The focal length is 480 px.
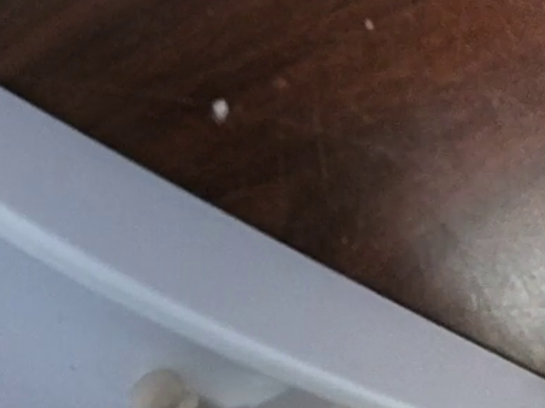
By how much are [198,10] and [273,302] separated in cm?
5.1

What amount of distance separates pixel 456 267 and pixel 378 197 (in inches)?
0.90

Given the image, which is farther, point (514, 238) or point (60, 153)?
point (514, 238)

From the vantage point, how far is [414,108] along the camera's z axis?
8.4 cm

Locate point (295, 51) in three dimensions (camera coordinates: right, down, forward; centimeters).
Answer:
(0.4, -2.7, 8.0)

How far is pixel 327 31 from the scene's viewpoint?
0.080 metres

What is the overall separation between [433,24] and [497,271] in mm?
52

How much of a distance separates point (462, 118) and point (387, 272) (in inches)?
1.31

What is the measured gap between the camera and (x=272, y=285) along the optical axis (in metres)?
0.068

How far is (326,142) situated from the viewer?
84 mm

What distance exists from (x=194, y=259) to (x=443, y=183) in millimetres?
51

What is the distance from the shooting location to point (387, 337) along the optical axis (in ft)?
0.238

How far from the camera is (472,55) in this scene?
0.082 metres

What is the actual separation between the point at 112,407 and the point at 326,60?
0.264ft

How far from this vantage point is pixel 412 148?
3.36 inches

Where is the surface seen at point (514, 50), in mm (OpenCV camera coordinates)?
(47, -30, 82)

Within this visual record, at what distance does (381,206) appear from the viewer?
88 mm

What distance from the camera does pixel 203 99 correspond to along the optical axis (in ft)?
0.268

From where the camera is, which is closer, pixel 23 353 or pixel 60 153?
pixel 60 153

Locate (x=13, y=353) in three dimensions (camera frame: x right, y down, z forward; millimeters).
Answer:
(-55, 31, 87)
